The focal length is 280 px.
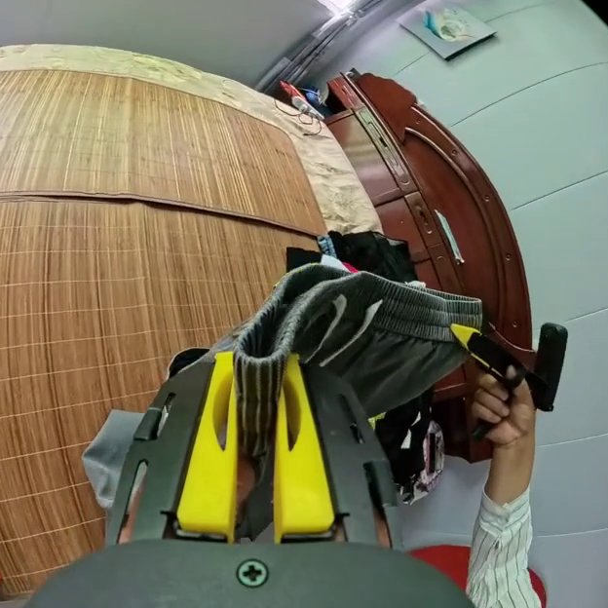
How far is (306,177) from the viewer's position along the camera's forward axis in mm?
1262

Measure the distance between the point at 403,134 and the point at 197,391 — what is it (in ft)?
6.51

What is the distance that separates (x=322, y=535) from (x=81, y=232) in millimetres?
658

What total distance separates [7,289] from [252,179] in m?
0.83

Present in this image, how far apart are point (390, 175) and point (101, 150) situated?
1.41 metres

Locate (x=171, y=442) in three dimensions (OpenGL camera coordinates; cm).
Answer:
(-3.9, -4.0, -6.7)

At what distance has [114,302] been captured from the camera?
0.47 m

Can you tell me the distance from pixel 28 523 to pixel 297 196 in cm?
129.1

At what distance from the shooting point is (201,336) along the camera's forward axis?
0.58 m

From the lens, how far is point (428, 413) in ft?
3.55

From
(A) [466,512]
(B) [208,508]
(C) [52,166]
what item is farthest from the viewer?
(A) [466,512]

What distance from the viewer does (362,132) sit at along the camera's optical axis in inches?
62.65

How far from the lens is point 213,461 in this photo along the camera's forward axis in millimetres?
65

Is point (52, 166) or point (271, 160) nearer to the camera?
point (52, 166)

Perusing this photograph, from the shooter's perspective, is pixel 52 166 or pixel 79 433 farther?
pixel 52 166

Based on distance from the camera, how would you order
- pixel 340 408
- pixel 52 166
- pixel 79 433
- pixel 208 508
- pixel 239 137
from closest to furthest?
1. pixel 208 508
2. pixel 340 408
3. pixel 79 433
4. pixel 52 166
5. pixel 239 137

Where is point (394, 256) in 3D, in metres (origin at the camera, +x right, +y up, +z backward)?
(0.421, 0.226, -1.268)

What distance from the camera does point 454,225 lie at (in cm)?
141.4

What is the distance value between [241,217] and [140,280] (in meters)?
0.40

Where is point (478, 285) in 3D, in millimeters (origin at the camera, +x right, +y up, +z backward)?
(927, 130, -1331)

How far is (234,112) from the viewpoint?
3.526ft

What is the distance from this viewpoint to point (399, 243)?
1.36 meters

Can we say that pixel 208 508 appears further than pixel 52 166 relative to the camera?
No
